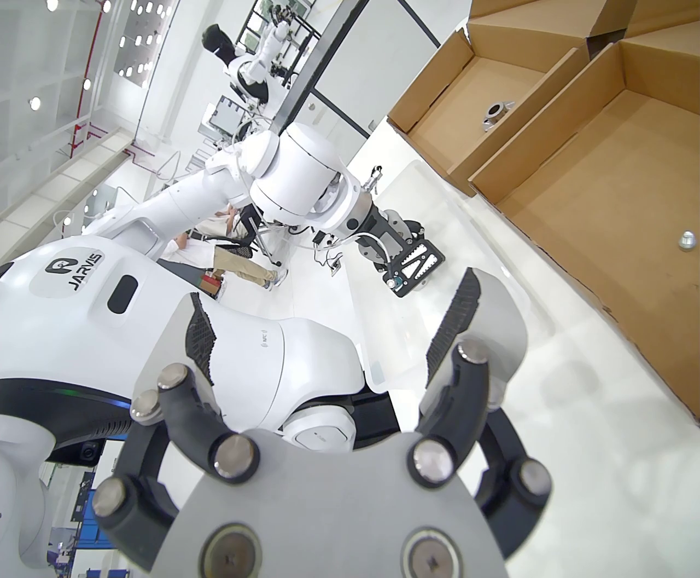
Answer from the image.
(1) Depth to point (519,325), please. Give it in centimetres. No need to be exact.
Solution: 8 cm.
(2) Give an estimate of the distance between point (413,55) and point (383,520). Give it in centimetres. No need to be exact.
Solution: 115 cm.
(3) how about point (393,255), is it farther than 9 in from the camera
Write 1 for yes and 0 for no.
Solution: 1
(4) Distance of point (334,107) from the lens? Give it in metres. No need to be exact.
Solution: 0.88 m.
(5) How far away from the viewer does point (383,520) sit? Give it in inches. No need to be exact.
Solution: 2 in.
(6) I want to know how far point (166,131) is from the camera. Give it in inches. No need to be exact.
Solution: 235 in.
